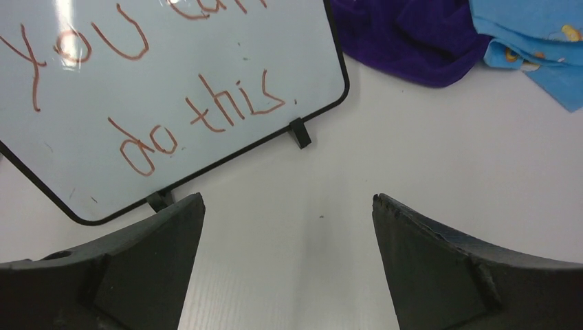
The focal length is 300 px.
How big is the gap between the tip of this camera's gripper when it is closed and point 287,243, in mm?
147

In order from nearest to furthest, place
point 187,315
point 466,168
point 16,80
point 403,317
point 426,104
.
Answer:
point 403,317 → point 16,80 → point 187,315 → point 466,168 → point 426,104

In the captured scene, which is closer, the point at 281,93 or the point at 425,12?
the point at 281,93

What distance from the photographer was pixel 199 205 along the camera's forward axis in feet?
0.467

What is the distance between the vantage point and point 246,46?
259 mm

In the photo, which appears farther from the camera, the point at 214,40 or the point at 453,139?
the point at 453,139

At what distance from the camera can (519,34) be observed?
0.345m

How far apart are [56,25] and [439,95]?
1.220 feet

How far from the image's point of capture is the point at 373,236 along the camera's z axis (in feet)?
0.931

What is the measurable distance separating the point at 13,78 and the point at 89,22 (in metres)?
0.069

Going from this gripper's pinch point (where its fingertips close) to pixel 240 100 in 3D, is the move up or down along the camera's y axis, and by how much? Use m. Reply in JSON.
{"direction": "up", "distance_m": 0.078}

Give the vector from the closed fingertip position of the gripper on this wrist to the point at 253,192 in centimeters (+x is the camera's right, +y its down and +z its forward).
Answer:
(-3.6, 1.1, 15.9)

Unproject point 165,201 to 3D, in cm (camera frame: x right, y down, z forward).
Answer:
(-11.8, 3.4, 28.0)

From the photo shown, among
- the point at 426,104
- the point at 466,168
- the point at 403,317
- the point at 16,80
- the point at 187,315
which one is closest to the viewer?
the point at 403,317

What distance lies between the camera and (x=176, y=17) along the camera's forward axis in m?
0.233

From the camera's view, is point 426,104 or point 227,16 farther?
point 426,104

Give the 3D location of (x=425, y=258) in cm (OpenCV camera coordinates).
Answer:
(4.2, 2.8, 9.0)

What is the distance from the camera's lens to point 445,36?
0.343m

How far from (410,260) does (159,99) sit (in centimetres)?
23.4

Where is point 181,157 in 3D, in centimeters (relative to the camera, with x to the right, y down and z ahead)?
(-10.3, -0.8, 28.1)

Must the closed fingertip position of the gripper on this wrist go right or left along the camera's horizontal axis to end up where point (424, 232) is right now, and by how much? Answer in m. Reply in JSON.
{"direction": "right", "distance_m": 0.044}

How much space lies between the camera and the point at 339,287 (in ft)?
0.872

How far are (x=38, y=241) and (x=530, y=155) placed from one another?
1.694ft

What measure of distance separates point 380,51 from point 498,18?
136 mm

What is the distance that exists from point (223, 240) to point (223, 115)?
121 millimetres

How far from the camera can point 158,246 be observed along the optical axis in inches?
3.90

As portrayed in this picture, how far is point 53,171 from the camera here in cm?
24.9
